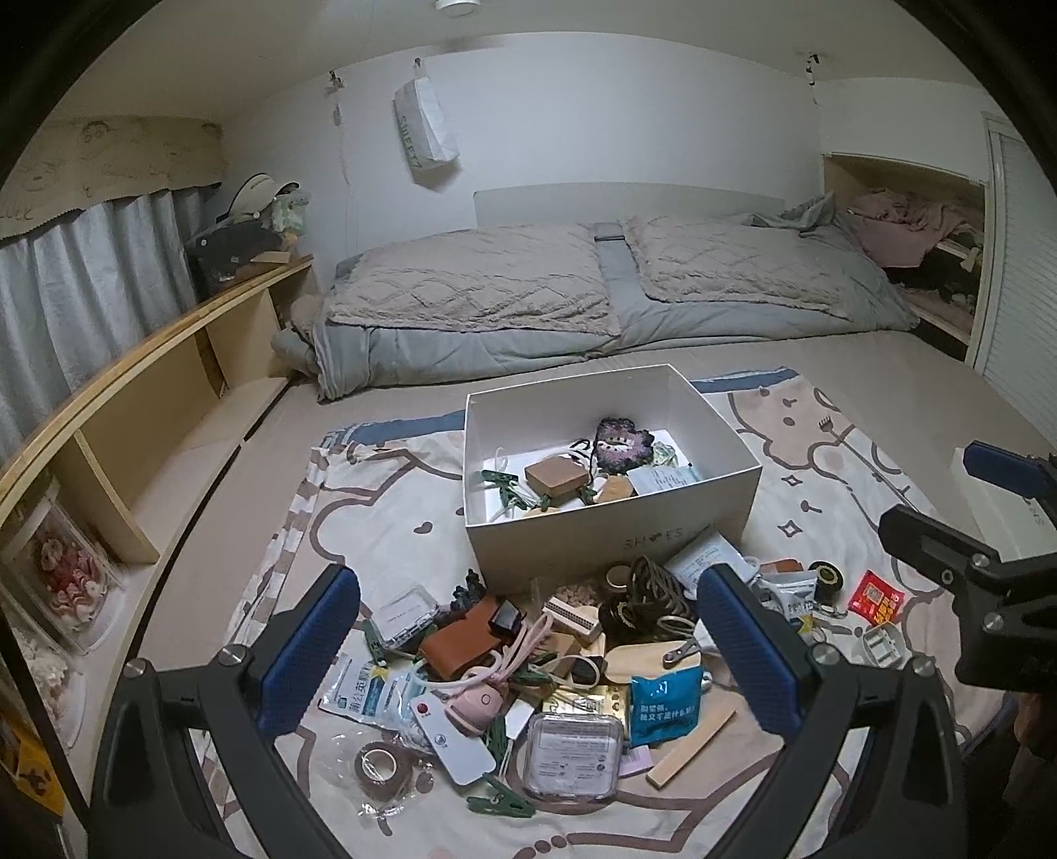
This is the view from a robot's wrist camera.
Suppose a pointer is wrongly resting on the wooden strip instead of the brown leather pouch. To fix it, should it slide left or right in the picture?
Left.
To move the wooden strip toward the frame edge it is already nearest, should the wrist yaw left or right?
Left.
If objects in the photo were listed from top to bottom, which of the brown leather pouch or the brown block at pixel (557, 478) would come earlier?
The brown block.
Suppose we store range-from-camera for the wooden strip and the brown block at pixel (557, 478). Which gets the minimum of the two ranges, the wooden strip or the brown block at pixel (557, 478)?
The wooden strip.
